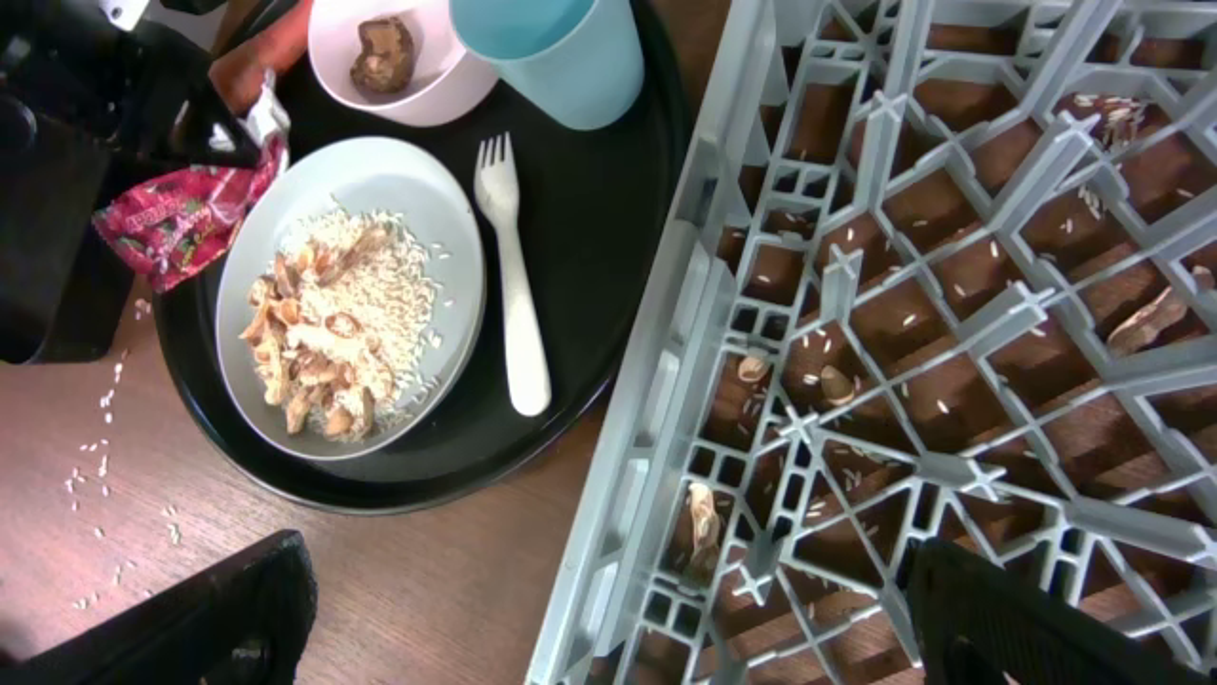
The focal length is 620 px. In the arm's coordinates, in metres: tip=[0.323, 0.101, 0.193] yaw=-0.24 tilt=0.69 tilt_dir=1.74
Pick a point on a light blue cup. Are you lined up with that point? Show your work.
Light blue cup: pixel (560, 46)
Going straight down, the gripper lands at: (736, 500)
Error right in the picture ≈ -0.057 m
Error up in the picture ≈ 0.184 m
Picture right, in the arm's axes = (cos(yaw), sin(yaw)) = (cos(-0.24), sin(-0.24)) = (0.971, -0.238)
Picture up, in the arm's axes = (-sin(yaw), cos(yaw)) = (0.238, 0.971)
Move = error right · picture right + error up · picture up = -0.057 · (0.971, -0.238) + 0.184 · (0.238, 0.971) = (-0.012, 0.192) m
New position = tip + move = (0.323, 0.101) + (-0.012, 0.192) = (0.311, 0.293) m
Length of the move = √((-0.012)² + 0.192²) = 0.192 m
Lined up (within 0.02 m)? 0.192 ≥ 0.02, so no
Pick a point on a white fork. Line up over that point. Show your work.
White fork: pixel (497, 187)
Going straight down, the gripper lands at: (736, 500)
Error right in the picture ≈ -0.122 m
Error up in the picture ≈ 0.162 m
Picture right, in the arm's axes = (cos(yaw), sin(yaw)) = (cos(-0.24), sin(-0.24)) = (0.971, -0.238)
Picture up, in the arm's axes = (-sin(yaw), cos(yaw)) = (0.238, 0.971)
Move = error right · picture right + error up · picture up = -0.122 · (0.971, -0.238) + 0.162 · (0.238, 0.971) = (-0.080, 0.186) m
New position = tip + move = (0.323, 0.101) + (-0.080, 0.186) = (0.243, 0.287) m
Length of the move = √((-0.080)² + 0.186²) = 0.202 m
Lined up before the move (within 0.02 m)? 0.202 ≥ 0.02, so no
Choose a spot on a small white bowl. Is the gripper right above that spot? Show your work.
Small white bowl: pixel (453, 78)
Going straight down, the gripper lands at: (736, 500)
Error right in the picture ≈ -0.135 m
Error up in the picture ≈ 0.211 m
Picture right, in the arm's axes = (cos(yaw), sin(yaw)) = (cos(-0.24), sin(-0.24)) = (0.971, -0.238)
Picture up, in the arm's axes = (-sin(yaw), cos(yaw)) = (0.238, 0.971)
Move = error right · picture right + error up · picture up = -0.135 · (0.971, -0.238) + 0.211 · (0.238, 0.971) = (-0.081, 0.237) m
New position = tip + move = (0.323, 0.101) + (-0.081, 0.237) = (0.242, 0.338) m
Length of the move = √((-0.081)² + 0.237²) = 0.250 m
Lined up (within 0.02 m)? 0.250 ≥ 0.02, so no
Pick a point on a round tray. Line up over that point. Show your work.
Round tray: pixel (598, 177)
Going straight down, the gripper lands at: (736, 500)
Error right in the picture ≈ -0.068 m
Error up in the picture ≈ 0.165 m
Picture right, in the arm's axes = (cos(yaw), sin(yaw)) = (cos(-0.24), sin(-0.24)) = (0.971, -0.238)
Picture up, in the arm's axes = (-sin(yaw), cos(yaw)) = (0.238, 0.971)
Move = error right · picture right + error up · picture up = -0.068 · (0.971, -0.238) + 0.165 · (0.238, 0.971) = (-0.027, 0.176) m
New position = tip + move = (0.323, 0.101) + (-0.027, 0.176) = (0.296, 0.277) m
Length of the move = √((-0.027)² + 0.176²) = 0.178 m
Lined up before the move (within 0.02 m)? 0.178 ≥ 0.02, so no
